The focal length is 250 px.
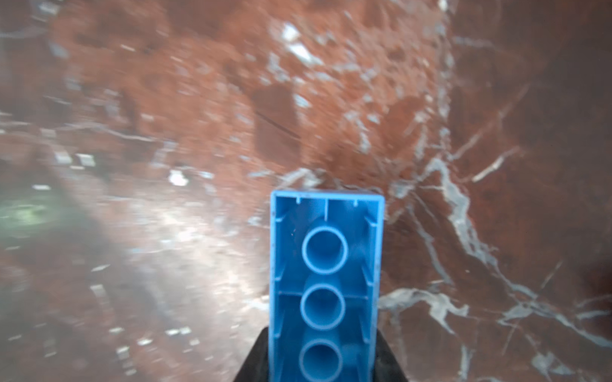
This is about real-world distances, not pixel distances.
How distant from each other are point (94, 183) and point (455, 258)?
158 millimetres

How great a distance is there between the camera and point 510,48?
0.306 feet

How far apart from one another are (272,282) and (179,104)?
0.08 m

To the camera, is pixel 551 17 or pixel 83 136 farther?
pixel 83 136

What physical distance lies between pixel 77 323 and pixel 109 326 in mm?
17

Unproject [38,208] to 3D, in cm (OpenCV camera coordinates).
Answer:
(-12.2, 0.8, 12.2)

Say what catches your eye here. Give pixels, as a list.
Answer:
- blue lego [324,302]

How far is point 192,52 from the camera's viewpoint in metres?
0.11

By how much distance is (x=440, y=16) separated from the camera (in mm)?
95

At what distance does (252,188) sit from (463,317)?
101 millimetres

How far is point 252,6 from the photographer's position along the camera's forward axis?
0.10 m

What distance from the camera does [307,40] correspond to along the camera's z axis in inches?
4.01

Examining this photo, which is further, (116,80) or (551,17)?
(116,80)

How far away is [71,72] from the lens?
114mm

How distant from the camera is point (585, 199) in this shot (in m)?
0.09

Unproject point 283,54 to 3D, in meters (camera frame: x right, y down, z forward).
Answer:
(-0.009, -0.051, 0.103)

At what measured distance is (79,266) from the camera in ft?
0.40
